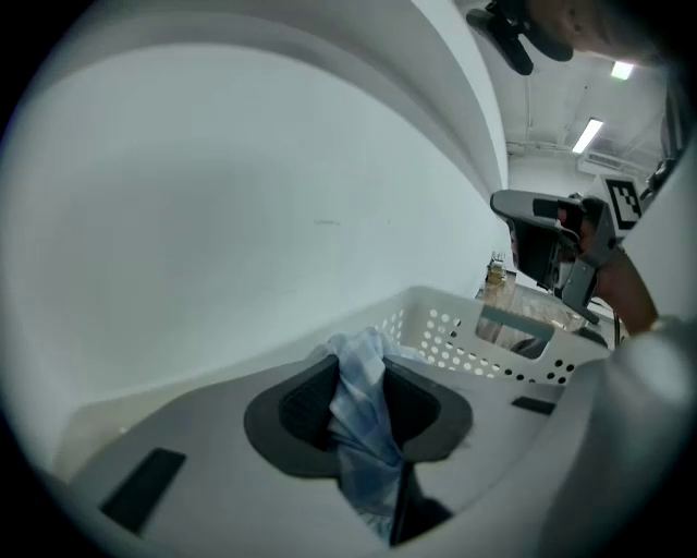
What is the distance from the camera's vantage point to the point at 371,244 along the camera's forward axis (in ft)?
1.185

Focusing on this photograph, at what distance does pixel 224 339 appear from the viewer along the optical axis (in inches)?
8.08

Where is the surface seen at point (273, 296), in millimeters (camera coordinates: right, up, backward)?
(-121, -31, -245)

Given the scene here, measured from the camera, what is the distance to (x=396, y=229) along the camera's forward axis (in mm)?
408

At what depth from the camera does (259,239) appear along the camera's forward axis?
213 mm

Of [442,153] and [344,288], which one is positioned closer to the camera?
[344,288]

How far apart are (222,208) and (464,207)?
1020mm

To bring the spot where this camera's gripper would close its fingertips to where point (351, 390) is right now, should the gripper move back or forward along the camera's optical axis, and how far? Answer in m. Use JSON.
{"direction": "back", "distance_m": 0.022}

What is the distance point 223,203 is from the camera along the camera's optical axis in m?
0.169

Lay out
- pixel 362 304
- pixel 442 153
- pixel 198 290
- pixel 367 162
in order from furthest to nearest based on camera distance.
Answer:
pixel 442 153
pixel 362 304
pixel 367 162
pixel 198 290

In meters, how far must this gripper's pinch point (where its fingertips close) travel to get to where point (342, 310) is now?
0.240

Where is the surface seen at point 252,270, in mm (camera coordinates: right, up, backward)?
(-141, 9, -216)

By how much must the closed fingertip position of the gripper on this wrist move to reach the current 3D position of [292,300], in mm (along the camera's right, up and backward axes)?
(-106, 14, -158)

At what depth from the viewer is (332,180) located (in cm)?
26.1

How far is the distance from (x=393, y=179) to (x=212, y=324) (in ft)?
1.506

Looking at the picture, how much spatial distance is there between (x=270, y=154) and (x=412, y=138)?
400 millimetres

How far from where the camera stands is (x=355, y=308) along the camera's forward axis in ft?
1.230

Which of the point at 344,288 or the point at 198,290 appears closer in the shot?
the point at 198,290

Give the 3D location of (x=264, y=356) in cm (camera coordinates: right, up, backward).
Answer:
(-15.2, -14.0, -25.3)

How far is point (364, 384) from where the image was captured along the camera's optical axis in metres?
0.089

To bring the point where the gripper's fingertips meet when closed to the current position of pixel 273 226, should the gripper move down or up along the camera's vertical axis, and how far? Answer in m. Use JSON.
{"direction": "up", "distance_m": 0.128}

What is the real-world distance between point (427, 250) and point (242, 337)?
58.3cm

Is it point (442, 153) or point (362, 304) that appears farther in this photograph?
point (442, 153)

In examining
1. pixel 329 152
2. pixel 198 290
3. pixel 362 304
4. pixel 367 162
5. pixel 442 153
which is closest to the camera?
pixel 198 290

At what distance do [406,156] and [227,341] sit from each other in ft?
1.850

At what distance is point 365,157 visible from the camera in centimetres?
29.0

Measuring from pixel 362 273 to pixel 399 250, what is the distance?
14.6 centimetres
